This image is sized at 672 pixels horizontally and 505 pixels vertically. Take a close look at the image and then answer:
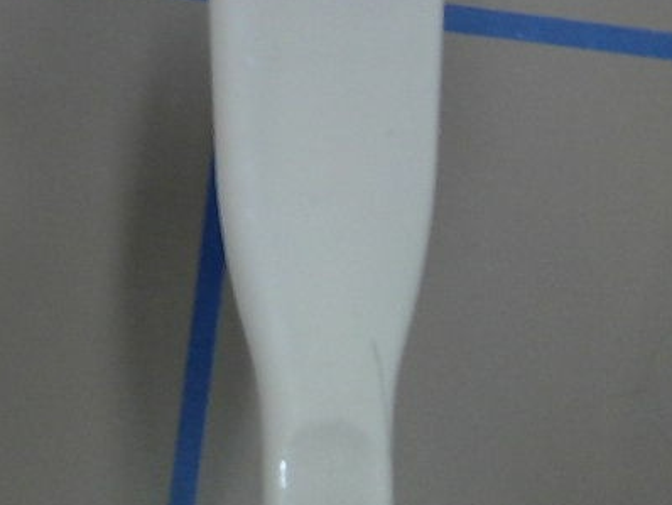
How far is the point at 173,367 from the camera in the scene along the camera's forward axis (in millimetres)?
298

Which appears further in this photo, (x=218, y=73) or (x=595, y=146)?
(x=595, y=146)

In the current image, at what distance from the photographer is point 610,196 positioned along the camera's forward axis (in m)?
0.306

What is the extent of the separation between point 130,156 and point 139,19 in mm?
51

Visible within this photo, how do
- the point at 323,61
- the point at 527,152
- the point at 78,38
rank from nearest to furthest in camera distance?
the point at 323,61, the point at 78,38, the point at 527,152

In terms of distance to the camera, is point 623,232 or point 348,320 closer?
point 348,320

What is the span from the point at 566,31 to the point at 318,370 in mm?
213

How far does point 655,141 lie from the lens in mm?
305

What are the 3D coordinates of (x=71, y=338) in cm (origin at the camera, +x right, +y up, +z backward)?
(-10.1, -3.3, -29.2)

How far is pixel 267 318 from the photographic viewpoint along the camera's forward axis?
0.130 meters

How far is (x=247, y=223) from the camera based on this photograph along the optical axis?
0.419 feet

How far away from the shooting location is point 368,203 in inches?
5.12

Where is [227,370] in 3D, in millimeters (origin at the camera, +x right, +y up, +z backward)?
(-42, -46, -300)

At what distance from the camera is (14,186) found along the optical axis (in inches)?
11.14

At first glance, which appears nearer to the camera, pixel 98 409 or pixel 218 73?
pixel 218 73

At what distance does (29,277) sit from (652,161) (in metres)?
0.240

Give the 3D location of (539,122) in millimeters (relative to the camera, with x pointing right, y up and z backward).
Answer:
(76, 49, -300)

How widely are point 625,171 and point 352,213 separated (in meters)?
0.207

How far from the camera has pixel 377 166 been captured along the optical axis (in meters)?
0.130

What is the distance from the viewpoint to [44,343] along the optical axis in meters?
0.292

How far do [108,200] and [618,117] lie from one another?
194 mm

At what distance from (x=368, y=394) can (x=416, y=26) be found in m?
0.061

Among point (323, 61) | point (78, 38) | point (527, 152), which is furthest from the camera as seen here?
point (527, 152)
